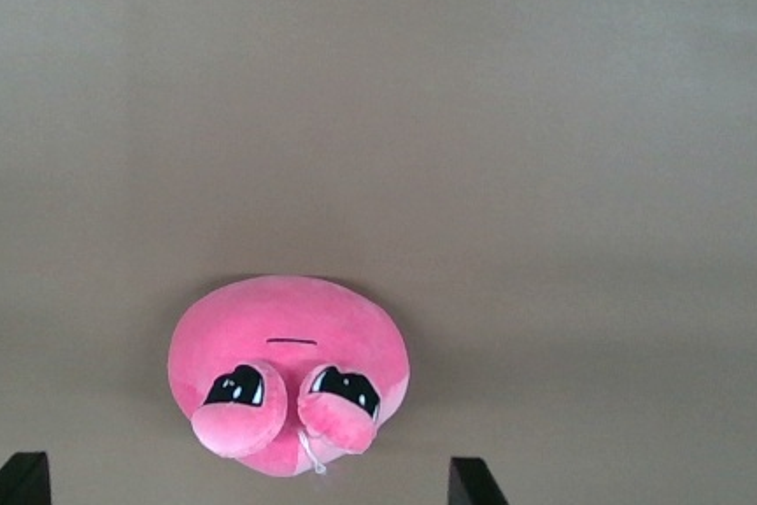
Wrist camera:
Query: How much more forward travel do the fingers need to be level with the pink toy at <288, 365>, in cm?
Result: 27.9cm
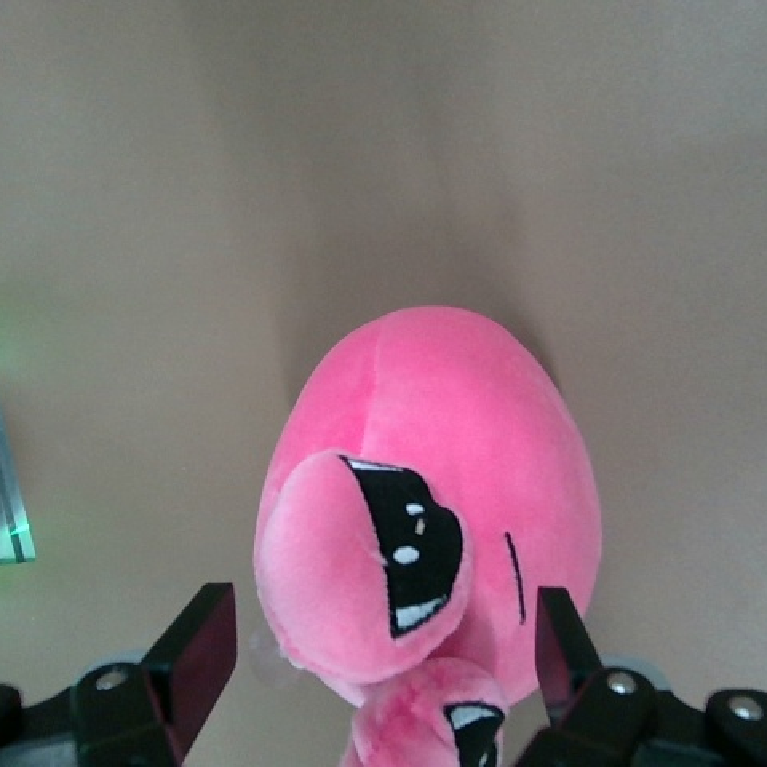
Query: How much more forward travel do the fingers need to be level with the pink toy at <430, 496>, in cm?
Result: 2.1cm
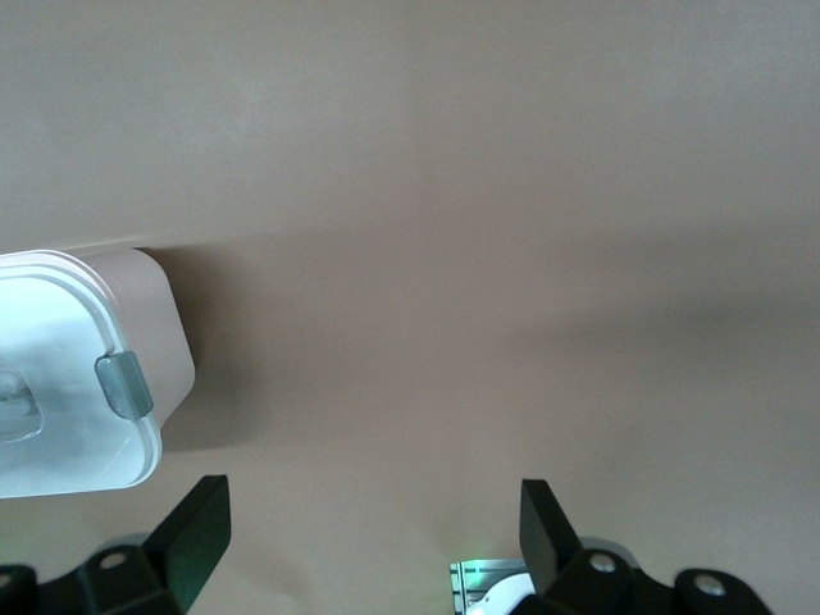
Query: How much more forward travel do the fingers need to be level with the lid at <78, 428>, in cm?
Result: 30.8cm
